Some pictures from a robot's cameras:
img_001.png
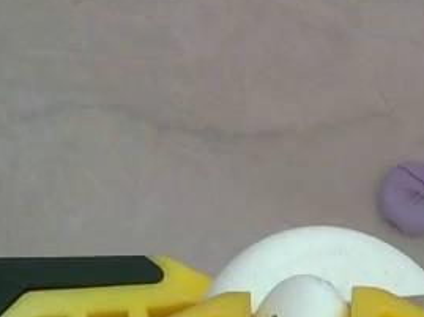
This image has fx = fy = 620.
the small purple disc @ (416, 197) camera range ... 40.4 cm
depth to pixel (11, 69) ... 49.3 cm
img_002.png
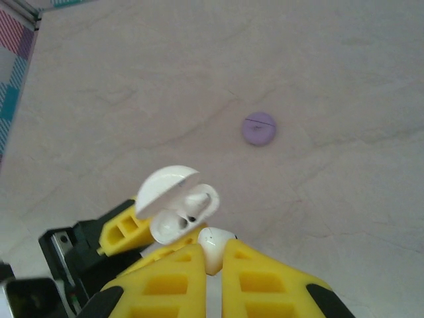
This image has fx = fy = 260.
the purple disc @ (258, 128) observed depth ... 37.8 cm
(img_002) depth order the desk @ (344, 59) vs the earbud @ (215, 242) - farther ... The desk
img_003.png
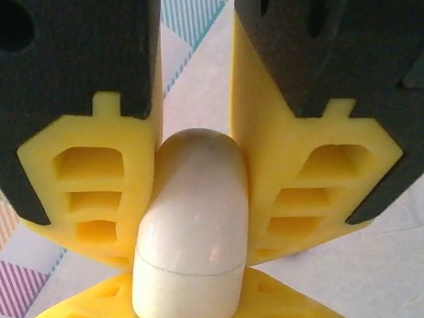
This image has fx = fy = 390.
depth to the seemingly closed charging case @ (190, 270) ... 6.3 cm
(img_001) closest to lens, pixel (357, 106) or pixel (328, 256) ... Pixel (328, 256)
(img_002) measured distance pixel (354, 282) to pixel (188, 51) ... 44.0 cm
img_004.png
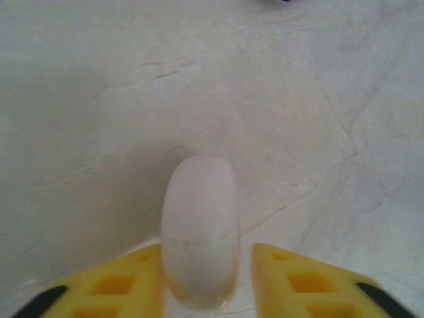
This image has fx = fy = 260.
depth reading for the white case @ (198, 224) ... 6.5 cm
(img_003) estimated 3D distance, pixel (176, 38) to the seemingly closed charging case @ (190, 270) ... 58.6 cm
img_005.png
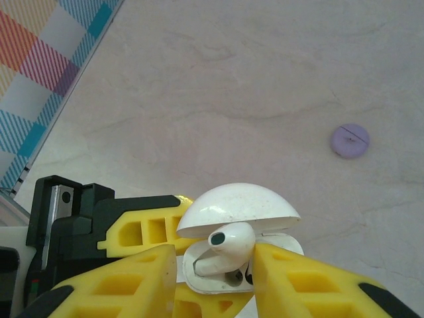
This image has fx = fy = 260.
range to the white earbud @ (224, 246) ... 8.7 cm
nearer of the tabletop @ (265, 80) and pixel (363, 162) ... Pixel (363, 162)
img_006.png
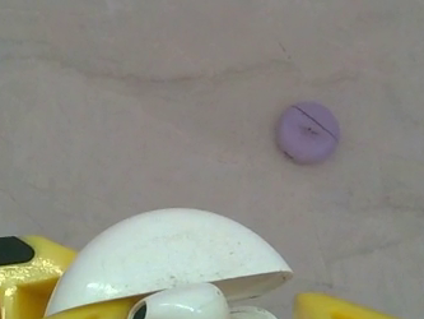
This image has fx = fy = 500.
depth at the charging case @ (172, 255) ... 8.9 cm
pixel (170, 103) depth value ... 41.8 cm
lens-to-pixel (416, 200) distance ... 40.6 cm
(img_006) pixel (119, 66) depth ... 42.5 cm
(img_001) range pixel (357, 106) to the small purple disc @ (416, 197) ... 8.8 cm
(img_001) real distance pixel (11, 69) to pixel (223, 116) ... 16.8 cm
